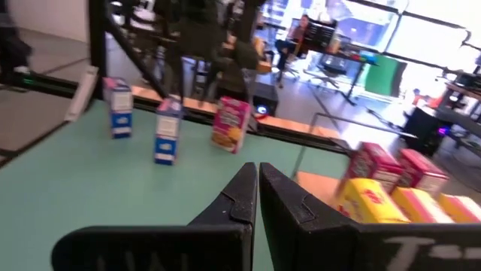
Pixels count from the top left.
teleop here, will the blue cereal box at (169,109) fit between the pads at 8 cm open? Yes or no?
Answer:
Yes
